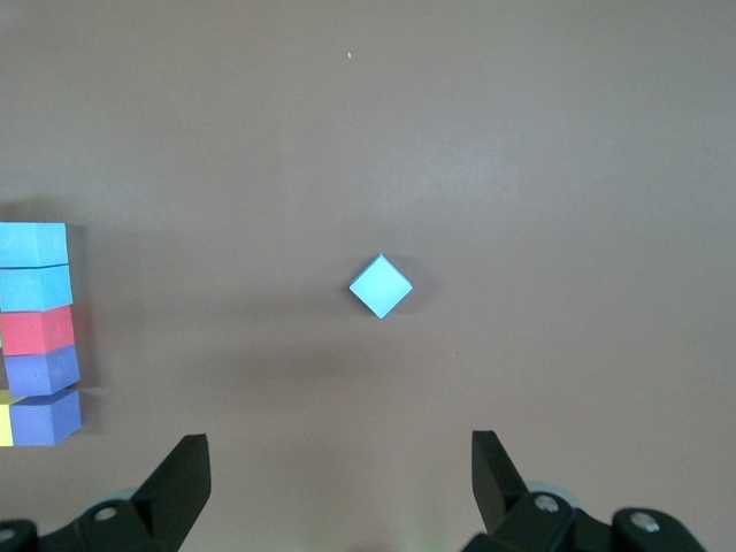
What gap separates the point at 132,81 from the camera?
624mm

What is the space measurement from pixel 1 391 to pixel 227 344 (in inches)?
14.08

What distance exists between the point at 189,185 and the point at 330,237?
218 millimetres

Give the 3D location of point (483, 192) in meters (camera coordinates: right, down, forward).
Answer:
(0.159, -0.120, 0.626)

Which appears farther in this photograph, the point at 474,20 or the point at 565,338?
the point at 565,338

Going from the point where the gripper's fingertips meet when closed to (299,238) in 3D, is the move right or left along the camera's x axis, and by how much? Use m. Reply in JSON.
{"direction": "left", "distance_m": 0.092}

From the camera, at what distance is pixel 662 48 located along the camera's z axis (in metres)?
0.592

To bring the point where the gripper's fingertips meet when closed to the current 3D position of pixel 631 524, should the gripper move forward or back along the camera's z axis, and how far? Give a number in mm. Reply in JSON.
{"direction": "back", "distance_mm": 69}

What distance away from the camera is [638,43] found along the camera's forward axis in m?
0.593

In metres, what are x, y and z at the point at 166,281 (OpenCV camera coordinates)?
(-0.305, 0.005, 0.660)

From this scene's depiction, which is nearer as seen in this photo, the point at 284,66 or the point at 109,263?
the point at 284,66

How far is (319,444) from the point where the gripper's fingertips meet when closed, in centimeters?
56.2

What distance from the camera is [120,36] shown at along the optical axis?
61.6cm

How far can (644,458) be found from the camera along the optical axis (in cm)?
66.9

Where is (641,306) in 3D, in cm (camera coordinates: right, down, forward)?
(39.1, 4.2, 63.9)

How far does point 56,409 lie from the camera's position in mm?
635

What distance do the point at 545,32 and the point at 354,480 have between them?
704 mm

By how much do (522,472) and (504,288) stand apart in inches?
11.36

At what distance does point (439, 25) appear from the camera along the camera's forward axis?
599mm

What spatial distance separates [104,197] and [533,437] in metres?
0.732

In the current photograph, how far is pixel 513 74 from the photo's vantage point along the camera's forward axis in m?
0.604

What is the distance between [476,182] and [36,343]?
0.656 metres

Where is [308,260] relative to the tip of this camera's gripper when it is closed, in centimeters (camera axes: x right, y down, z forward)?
(-7.9, -8.5, 48.4)

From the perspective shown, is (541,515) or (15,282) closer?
(541,515)

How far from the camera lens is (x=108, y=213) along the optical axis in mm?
650
